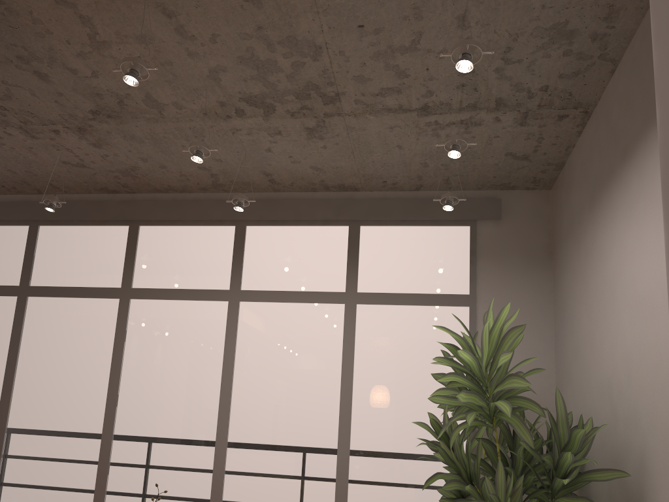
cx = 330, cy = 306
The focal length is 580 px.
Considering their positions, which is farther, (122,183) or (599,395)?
(122,183)

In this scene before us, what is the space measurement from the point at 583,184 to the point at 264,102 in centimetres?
215

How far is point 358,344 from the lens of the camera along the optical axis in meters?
4.76

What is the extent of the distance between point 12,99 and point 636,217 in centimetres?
387

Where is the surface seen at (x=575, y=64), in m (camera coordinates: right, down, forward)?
(1.34, -1.33, 3.15)

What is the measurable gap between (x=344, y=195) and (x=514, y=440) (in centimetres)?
263

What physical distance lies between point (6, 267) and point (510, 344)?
4.70m

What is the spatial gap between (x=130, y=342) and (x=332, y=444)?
1.99 meters

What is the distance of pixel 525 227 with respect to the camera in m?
4.75

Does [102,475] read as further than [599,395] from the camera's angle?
Yes

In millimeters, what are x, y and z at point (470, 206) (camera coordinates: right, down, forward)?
(1171, -840, 4805)

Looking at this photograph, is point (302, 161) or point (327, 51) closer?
point (327, 51)

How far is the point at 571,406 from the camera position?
13.0 feet

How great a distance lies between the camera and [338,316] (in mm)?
4831

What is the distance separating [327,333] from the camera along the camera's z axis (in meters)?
4.81

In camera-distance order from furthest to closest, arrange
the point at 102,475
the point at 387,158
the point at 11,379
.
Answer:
the point at 11,379 → the point at 102,475 → the point at 387,158

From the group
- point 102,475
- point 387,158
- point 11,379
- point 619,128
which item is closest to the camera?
point 619,128

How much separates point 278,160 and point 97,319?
86.6 inches

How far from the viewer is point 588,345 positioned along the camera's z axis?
3.58 m

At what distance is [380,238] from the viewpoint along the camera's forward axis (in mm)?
4912

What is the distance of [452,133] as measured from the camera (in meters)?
3.96

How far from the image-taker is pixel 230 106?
3784 mm

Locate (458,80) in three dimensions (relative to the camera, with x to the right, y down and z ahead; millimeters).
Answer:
(750, -1318, 3360)
